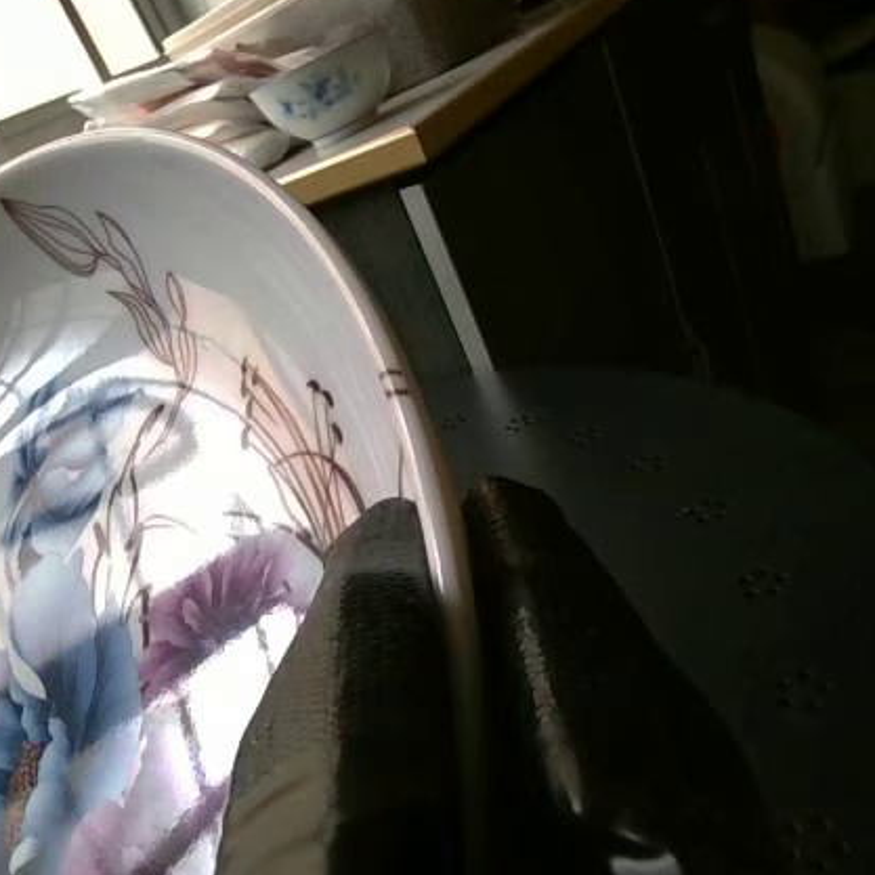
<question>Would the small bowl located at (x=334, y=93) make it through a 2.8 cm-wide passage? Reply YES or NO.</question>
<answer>NO</answer>
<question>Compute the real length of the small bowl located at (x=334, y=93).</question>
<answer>9.7 cm.</answer>
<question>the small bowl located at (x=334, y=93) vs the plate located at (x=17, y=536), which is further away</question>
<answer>The more distant is the small bowl.</answer>
